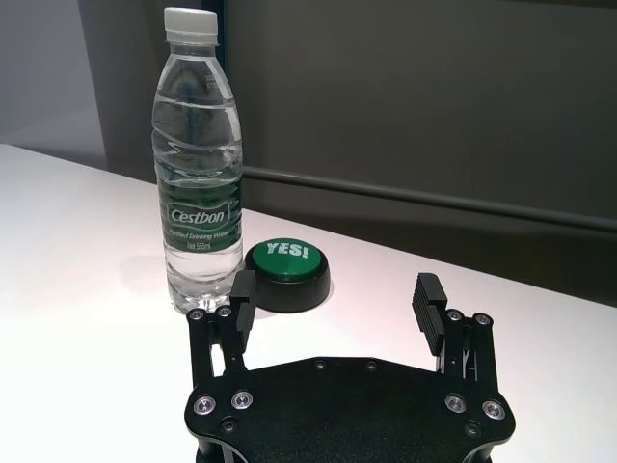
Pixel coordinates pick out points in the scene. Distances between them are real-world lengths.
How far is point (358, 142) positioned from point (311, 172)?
0.14 m

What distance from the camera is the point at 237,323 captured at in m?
0.14

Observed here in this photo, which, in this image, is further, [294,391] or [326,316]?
[326,316]

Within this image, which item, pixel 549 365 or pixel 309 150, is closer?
pixel 549 365

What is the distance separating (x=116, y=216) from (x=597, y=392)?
494mm

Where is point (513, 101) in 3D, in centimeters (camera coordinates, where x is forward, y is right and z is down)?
(72.2, 38.8, -25.6)

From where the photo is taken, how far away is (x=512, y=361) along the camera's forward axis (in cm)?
29.2

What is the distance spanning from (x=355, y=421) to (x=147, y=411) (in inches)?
7.44

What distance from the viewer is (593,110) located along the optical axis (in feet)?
2.27

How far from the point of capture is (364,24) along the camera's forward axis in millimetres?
732

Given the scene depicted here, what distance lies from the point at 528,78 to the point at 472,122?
119 mm

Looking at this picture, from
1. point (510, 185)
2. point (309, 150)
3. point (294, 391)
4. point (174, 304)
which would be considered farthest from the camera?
point (309, 150)

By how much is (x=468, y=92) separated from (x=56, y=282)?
2.428 feet

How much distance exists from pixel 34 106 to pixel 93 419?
0.57 metres

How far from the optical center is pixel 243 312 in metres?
0.15

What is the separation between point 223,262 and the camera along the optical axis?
11.37 inches

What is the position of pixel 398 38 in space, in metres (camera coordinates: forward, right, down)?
(0.726, 0.169, -0.380)

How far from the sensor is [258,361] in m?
0.28

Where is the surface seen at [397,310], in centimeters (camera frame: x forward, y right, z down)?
(33.7, 7.7, 6.6)

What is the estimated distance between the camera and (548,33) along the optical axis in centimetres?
65.8

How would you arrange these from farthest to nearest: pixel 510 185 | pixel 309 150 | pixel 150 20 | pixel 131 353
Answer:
pixel 309 150, pixel 510 185, pixel 150 20, pixel 131 353

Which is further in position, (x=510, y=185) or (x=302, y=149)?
(x=302, y=149)

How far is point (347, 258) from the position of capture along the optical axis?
40.5 cm
